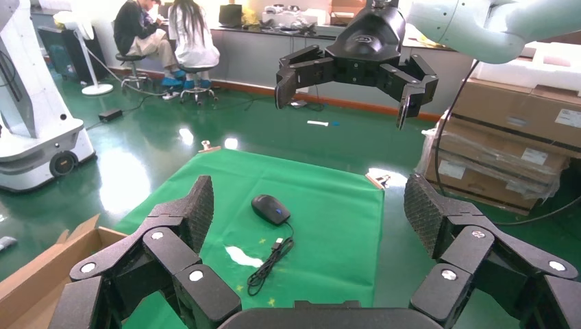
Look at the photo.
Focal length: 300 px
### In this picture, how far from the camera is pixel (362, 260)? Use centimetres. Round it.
64 centimetres

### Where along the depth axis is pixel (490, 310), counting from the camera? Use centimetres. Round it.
129 centimetres

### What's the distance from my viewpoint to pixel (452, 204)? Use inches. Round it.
5 inches

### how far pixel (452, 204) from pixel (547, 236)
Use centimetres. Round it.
227 centimetres

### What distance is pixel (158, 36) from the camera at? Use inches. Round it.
143 inches

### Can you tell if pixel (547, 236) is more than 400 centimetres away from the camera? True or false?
False

